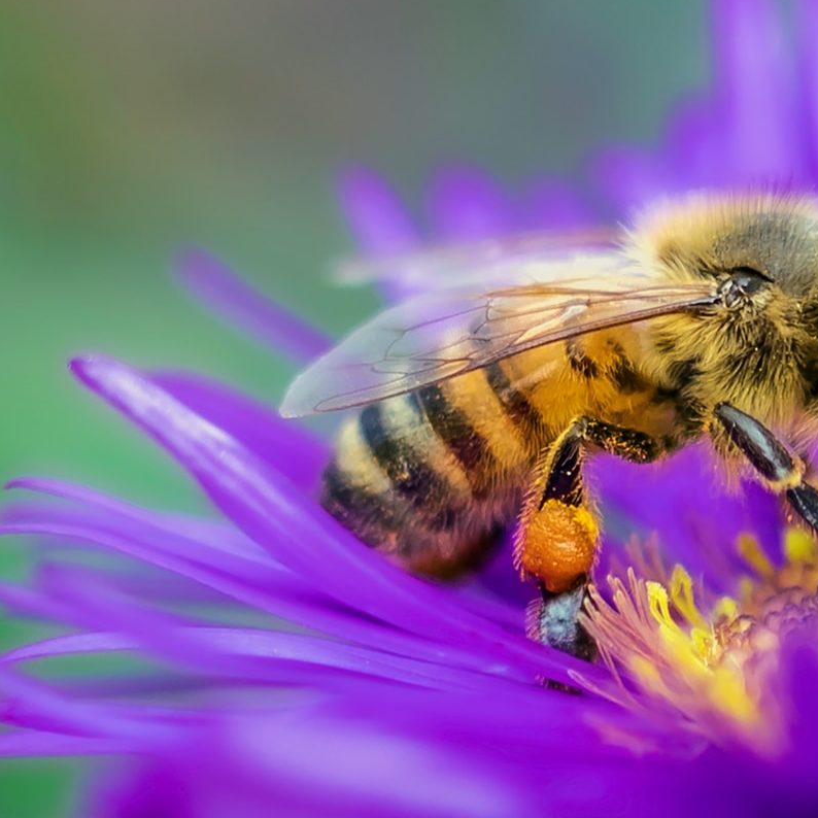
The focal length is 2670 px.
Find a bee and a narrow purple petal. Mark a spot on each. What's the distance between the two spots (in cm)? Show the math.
Bee: pixel (634, 378), depth: about 5.5 cm
Narrow purple petal: pixel (301, 525), depth: about 4.9 cm
Difference in the image plane: about 0.7 cm
Depth difference = 5.5 - 4.9 = 0.6 cm
Straight-line distance = sqrt(difference in the image plane^2 + depth difference^2) = sqrt(0.7^2 + 0.6^2) = 0.9 cm
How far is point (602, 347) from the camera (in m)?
0.05
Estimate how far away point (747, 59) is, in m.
0.07
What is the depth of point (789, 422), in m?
0.06
